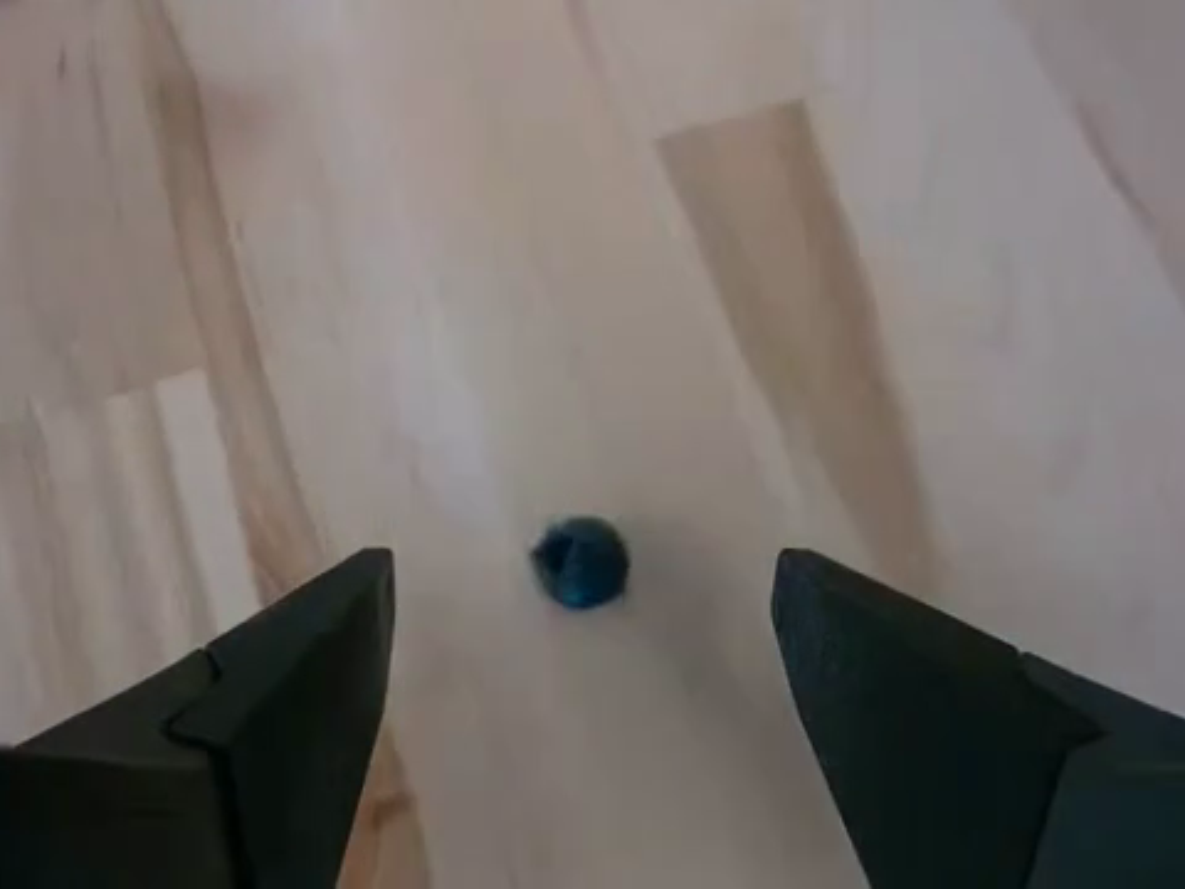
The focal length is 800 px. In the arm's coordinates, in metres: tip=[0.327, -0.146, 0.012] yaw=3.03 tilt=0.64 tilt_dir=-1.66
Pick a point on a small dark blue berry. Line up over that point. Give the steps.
Small dark blue berry: pixel (581, 551)
Spot straight below the gripper: (591, 612)
Error right in the picture: about -0.001 m
Error up in the picture: about 0.010 m
Picture right, in the arm's axes = (cos(yaw), sin(yaw)) = (cos(3.03), sin(3.03)) = (-0.994, 0.111)
Picture up, in the arm's axes = (-sin(yaw), cos(yaw)) = (-0.111, -0.994)
Move = error right * picture right + error up * picture up = -0.001 * (-0.994, 0.111) + 0.010 * (-0.111, -0.994) = (0.000, -0.010) m
New position = tip + move = (0.327, -0.146) + (0.000, -0.010) = (0.327, -0.156) m
Length of the move = sqrt(0.000^2 + (-0.010)^2) = 0.010 m
Lined up to begin with (within 0.02 m)? 0.010 < 0.02, so yes
